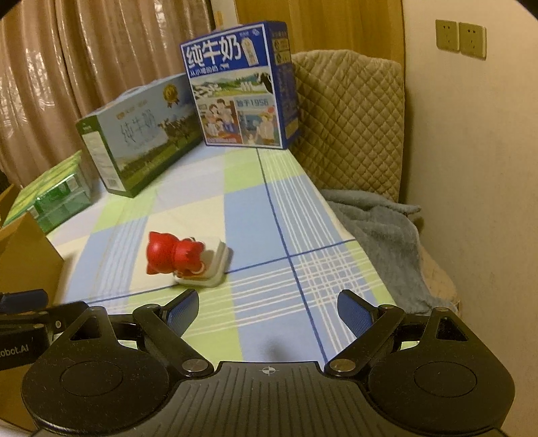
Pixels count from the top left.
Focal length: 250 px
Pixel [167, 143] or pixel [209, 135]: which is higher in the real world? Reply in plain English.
The one that's higher is pixel [167, 143].
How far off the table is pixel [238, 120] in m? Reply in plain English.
Relative to the table, the height of pixel [238, 120] is 0.070 meters.
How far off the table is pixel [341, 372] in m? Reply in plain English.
Relative to the table, the height of pixel [341, 372] is 0.175 meters.
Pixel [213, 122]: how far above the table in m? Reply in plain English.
Pixel [213, 122] is 0.066 meters above the table.
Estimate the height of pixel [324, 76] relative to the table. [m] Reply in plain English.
Relative to the table, the height of pixel [324, 76] is 0.133 meters.
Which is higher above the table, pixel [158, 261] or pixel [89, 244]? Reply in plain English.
The one that's higher is pixel [158, 261].
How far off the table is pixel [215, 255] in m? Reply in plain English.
Measured up from the table, pixel [215, 255] is at 0.027 meters.
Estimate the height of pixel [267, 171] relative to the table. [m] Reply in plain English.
Measured up from the table, pixel [267, 171] is at 0.000 meters.
